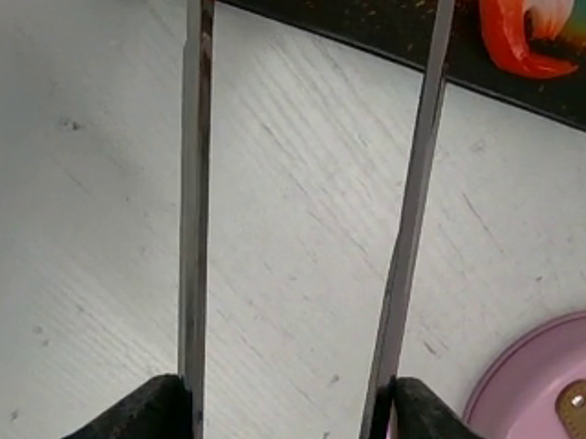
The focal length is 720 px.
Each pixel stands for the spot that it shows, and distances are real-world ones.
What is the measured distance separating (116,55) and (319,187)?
0.080 metres

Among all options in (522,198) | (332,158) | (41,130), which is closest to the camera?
(41,130)

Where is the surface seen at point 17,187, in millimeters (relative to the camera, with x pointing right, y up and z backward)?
(-87, 10, -233)

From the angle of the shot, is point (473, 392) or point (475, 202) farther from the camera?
point (473, 392)

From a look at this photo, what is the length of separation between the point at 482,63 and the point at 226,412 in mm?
156

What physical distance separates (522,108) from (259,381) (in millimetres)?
137

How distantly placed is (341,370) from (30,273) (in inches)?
4.77

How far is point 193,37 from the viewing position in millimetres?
230

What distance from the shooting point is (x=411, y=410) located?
0.384 ft

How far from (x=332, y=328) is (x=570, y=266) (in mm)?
104

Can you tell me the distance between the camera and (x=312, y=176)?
0.841ft

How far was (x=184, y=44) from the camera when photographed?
0.235 m

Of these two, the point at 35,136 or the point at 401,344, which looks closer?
the point at 35,136

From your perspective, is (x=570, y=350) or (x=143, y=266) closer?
(x=143, y=266)

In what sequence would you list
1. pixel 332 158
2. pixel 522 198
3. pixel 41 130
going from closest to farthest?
1. pixel 41 130
2. pixel 332 158
3. pixel 522 198

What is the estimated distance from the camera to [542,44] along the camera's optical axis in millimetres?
233

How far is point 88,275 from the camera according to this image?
0.246 metres

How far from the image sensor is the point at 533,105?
24.1 centimetres

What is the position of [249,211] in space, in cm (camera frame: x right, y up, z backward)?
(-1.5, 0.2, -25.4)

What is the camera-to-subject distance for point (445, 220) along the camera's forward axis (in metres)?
0.274

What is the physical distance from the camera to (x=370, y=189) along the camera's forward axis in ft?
0.863

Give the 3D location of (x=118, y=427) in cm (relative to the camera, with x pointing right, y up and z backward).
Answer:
(-2.7, -3.2, -11.0)

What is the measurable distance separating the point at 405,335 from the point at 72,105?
0.149m
